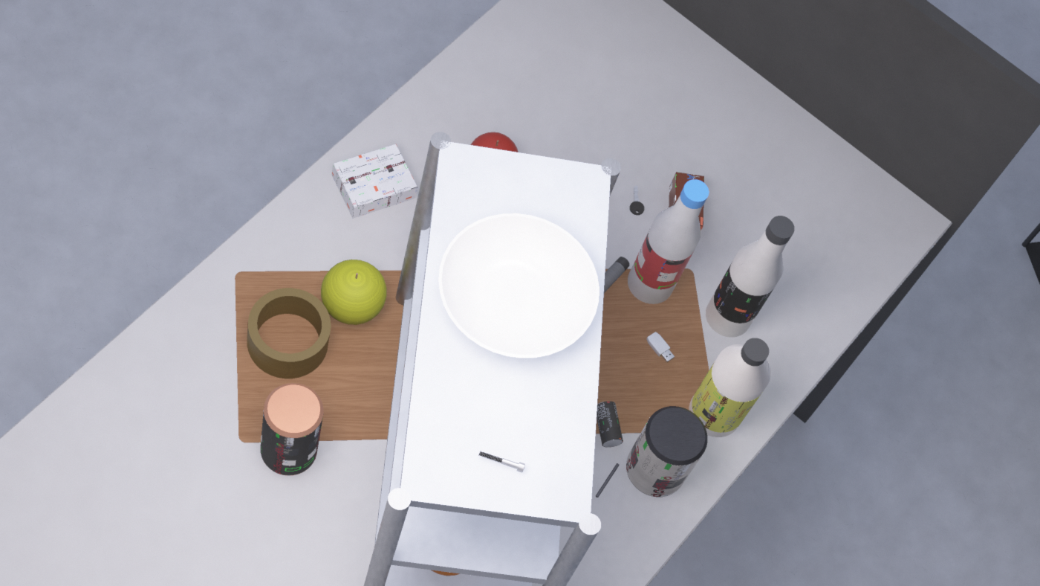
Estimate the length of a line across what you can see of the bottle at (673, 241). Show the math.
Physical span ≈ 5.9 cm
Opposite edges: (649, 230), (693, 251)
Apparent span = √((693 − 649)² + (251 − 230)²) = 49 px
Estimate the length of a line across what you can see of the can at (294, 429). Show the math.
Physical span ≈ 6.4 cm
Opposite edges: (262, 425), (319, 432)
Apparent span = √((319 − 262)² + (432 − 425)²) = 57 px
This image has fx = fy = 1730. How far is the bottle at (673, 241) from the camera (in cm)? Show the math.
Depth = focal length × physical span / apparent span = 1730 × 5.9 / 49 = 208.3 cm
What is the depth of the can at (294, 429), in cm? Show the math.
Depth = focal length × physical span / apparent span = 1730 × 6.4 / 57 = 194.2 cm
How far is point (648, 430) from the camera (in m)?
1.990
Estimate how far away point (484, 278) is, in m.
1.751
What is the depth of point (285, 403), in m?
1.916
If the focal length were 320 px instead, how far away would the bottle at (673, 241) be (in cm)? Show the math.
Depth = focal length × physical span / apparent span = 320 × 5.9 / 49 = 38.5 cm
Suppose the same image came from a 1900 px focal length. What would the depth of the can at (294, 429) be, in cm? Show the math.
Depth = focal length × physical span / apparent span = 1900 × 6.4 / 57 = 213.3 cm
